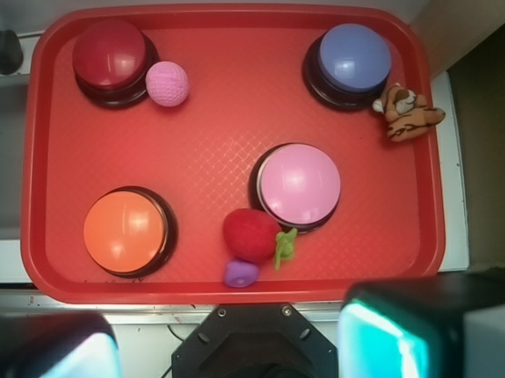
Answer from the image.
Q1. If the arm's fingers were set just wide enough for the pink ball, would they be too narrow for the pink button at [300, 185]?
A1. yes

Q2. Suppose the picture is spun 180°: on which side of the pink button at [300, 185] does the pink ball land, right or left?
A2. right

Q3. From a fixed spot the same distance from both, which of the pink ball or the pink button at [300, 185] would need less zoom to fill the frame?
A3. the pink button

Q4. If a cursor that belongs on the pink ball sat on the plush strawberry at [253, 234] instead, which way would it be off, right or left?
A4. right

